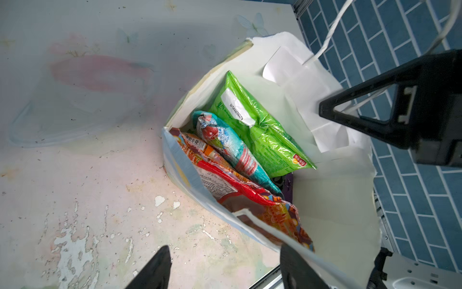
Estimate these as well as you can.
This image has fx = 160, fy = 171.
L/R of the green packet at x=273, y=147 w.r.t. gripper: right
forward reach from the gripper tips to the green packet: 0.129 m
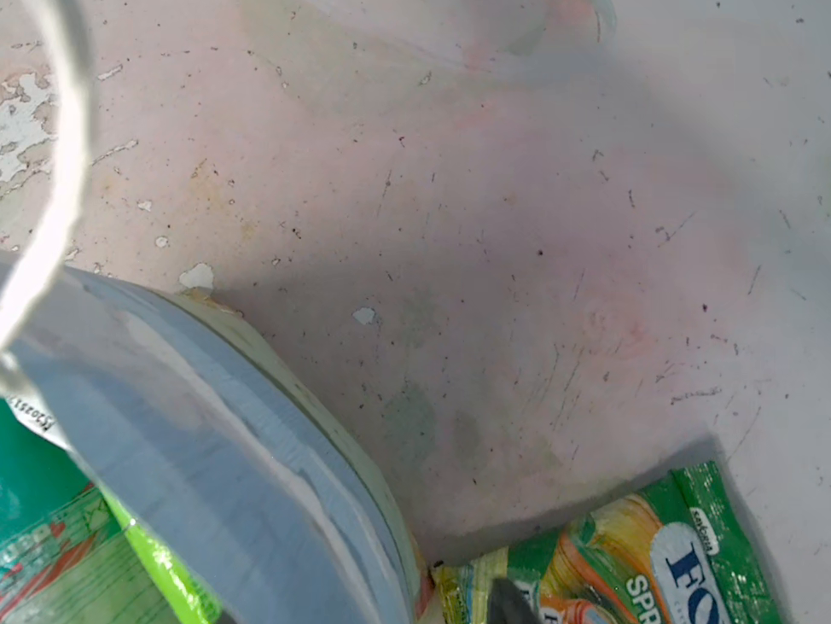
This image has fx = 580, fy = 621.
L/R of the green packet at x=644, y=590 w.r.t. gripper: right
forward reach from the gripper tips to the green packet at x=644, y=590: 0.129 m
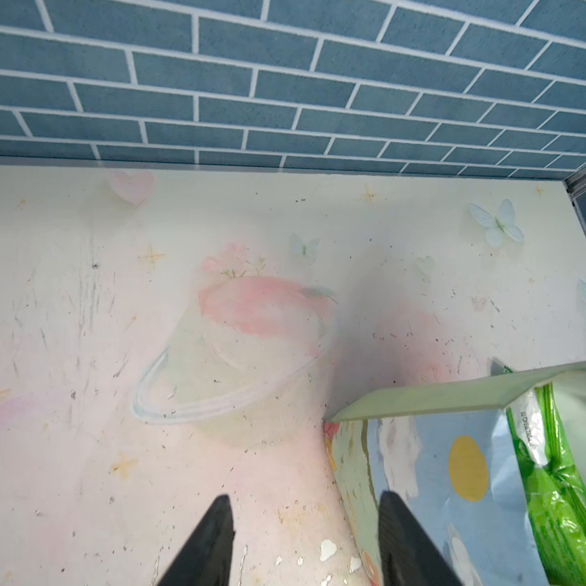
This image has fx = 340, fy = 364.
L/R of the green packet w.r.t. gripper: right
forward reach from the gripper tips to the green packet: 0.073 m
